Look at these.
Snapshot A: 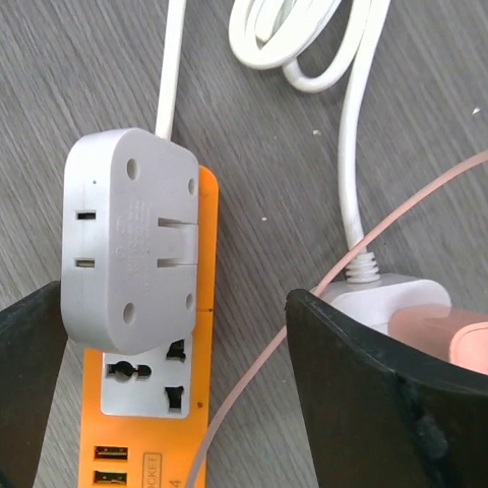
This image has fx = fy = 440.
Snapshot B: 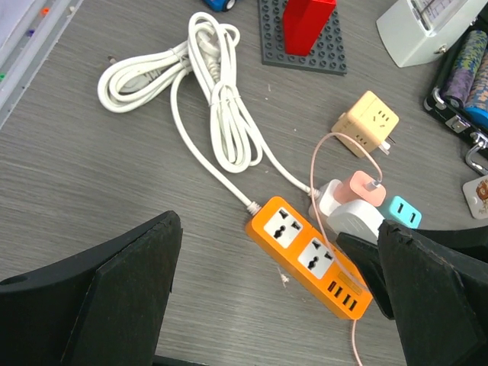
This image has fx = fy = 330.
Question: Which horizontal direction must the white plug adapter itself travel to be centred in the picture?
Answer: left

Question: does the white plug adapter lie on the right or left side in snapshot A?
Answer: left

